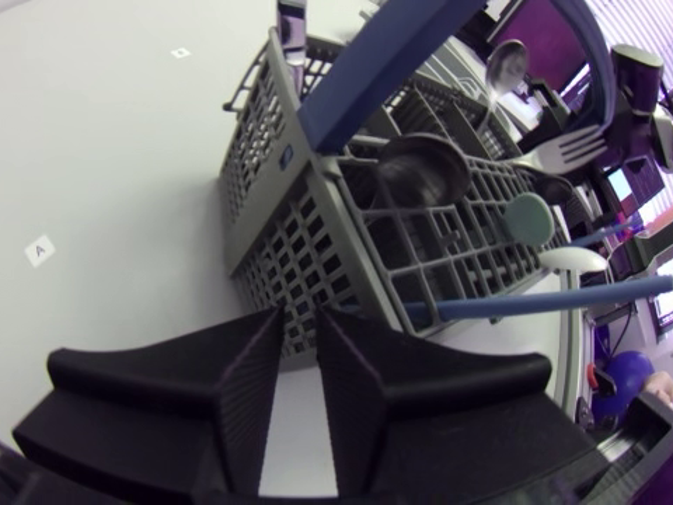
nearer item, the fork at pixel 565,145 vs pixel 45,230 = pixel 45,230
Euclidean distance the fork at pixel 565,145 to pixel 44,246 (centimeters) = 39.8
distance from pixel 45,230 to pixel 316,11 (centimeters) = 56.2
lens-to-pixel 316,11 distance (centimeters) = 46.1
